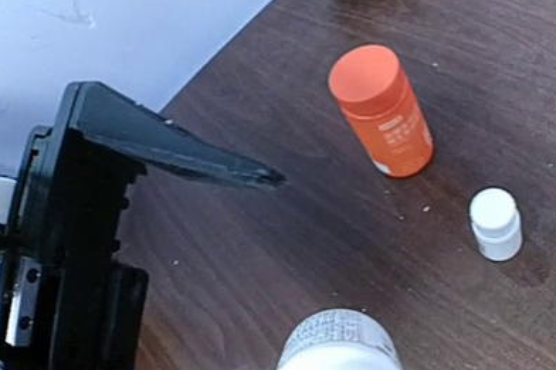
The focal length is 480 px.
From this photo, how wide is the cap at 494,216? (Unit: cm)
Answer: 3.0
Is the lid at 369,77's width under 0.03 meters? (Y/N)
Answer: N
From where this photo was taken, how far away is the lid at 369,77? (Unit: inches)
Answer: 12.8
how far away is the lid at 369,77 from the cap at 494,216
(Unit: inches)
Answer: 4.9
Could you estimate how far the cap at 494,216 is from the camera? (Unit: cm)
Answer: 29.3
